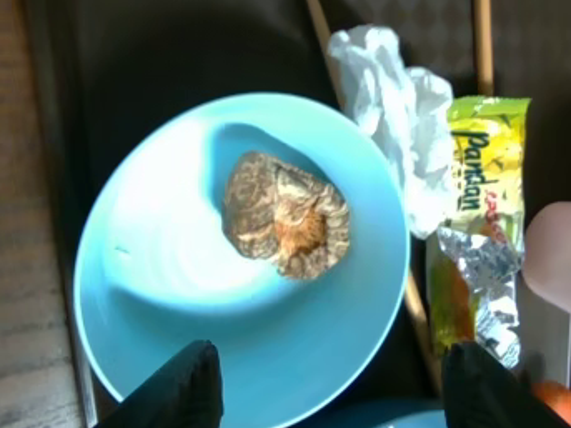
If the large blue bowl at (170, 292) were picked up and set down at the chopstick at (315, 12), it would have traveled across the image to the right.
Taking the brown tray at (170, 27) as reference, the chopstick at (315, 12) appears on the right side in the photo.
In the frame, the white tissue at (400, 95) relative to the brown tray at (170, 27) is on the right.
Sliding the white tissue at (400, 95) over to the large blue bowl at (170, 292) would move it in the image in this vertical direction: down.
